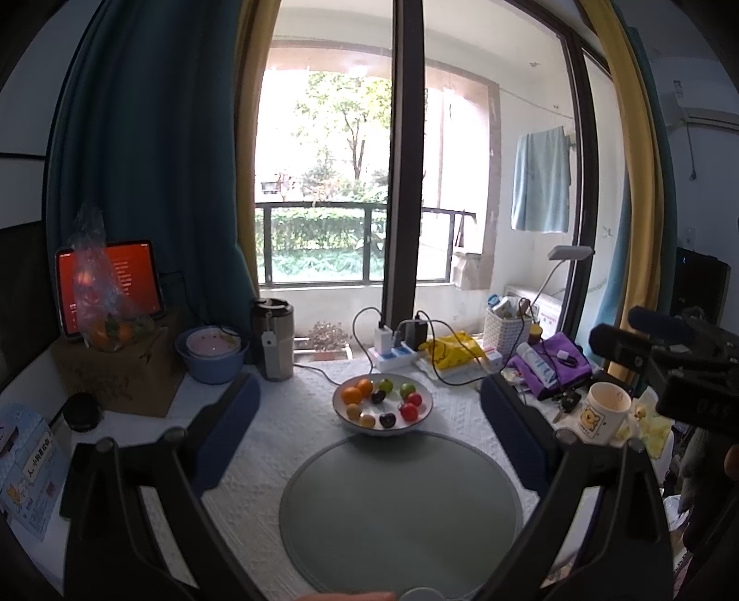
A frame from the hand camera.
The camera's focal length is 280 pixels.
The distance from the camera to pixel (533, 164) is 1497 mm.
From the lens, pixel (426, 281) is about 2415 mm away.
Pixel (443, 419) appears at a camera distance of 465 mm.
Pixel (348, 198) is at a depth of 2067 mm.
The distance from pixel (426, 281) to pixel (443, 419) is 2017 mm.
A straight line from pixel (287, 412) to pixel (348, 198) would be 1871 mm long.
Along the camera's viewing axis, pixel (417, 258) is 710 mm out.
